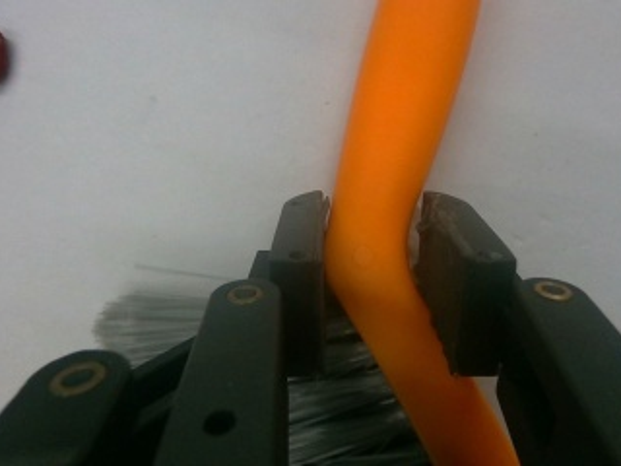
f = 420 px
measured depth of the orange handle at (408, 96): 0.08 m
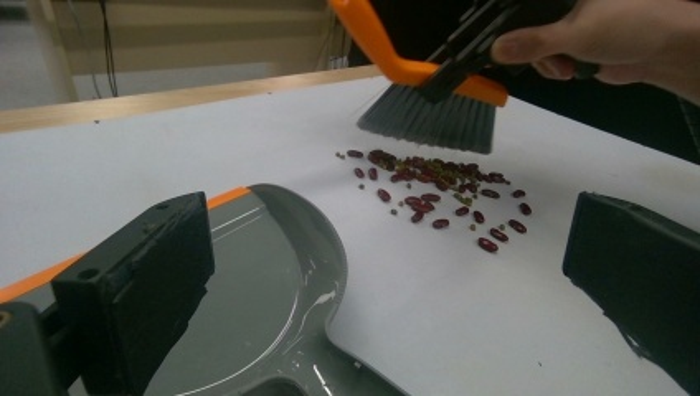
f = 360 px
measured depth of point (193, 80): 1.50 m
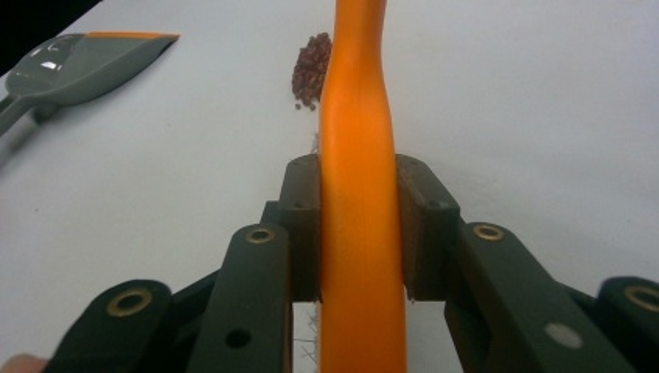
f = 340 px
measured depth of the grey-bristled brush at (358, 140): 0.08 m
